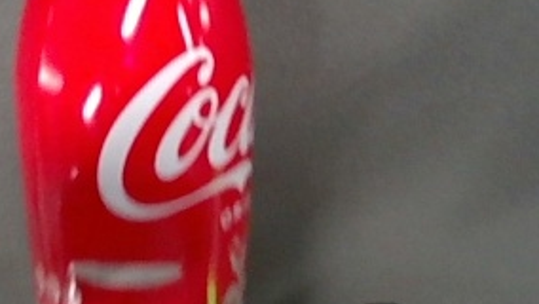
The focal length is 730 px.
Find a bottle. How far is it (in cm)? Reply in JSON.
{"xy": [133, 46], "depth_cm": 12.4}
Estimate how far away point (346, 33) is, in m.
0.18
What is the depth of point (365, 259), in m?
0.19
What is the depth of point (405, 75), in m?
0.18
